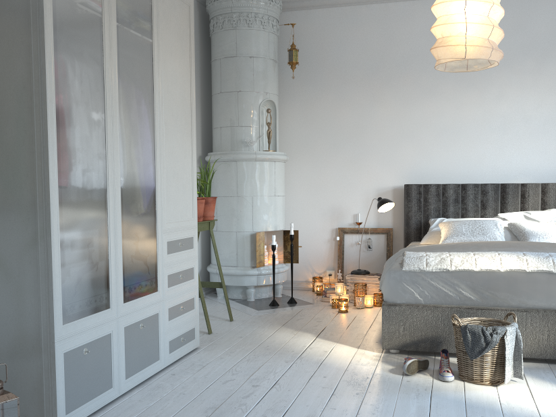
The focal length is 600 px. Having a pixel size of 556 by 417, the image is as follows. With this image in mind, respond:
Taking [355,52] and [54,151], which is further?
[355,52]

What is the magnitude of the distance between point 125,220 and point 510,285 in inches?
88.2

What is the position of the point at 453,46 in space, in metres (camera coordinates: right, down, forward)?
(0.79, -0.73, 2.72)

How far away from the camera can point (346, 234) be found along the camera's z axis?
585 centimetres

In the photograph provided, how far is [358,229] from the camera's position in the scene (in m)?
5.77

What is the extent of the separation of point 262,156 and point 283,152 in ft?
0.98

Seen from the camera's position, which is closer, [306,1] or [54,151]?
[54,151]

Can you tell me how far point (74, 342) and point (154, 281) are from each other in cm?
103

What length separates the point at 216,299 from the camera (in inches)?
214

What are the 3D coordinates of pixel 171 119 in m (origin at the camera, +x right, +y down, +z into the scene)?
(-0.61, -0.50, 3.44)

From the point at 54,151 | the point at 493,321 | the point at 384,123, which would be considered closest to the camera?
the point at 54,151

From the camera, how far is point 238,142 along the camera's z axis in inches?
211

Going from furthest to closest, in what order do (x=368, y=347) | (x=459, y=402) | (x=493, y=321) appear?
1. (x=368, y=347)
2. (x=493, y=321)
3. (x=459, y=402)

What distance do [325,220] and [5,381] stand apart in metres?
3.95

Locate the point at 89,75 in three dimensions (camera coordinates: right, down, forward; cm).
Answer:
(-112, -79, 362)

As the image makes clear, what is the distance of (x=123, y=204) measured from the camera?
3454 mm

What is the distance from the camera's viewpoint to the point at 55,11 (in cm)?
391

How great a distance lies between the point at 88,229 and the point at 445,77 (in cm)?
368

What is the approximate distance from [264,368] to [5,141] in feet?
5.88

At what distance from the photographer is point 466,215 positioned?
5.37 meters

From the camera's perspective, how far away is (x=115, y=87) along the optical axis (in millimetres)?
2869

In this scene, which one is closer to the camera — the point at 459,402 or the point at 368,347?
the point at 459,402

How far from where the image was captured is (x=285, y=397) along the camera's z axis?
2863 mm
